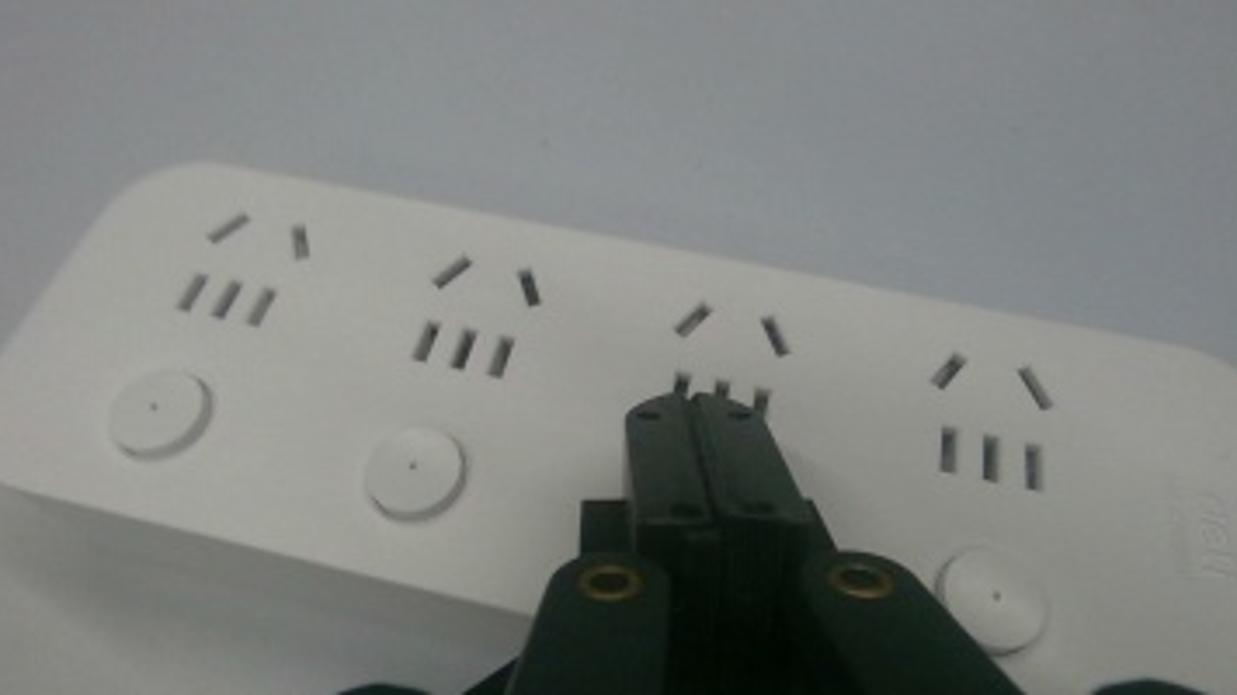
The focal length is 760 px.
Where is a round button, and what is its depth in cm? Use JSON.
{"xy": [418, 460], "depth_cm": 11.0}
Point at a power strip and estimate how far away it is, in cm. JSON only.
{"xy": [321, 373], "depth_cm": 11.8}
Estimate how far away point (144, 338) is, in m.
0.121
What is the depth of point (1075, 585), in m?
0.104
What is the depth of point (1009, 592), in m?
0.103
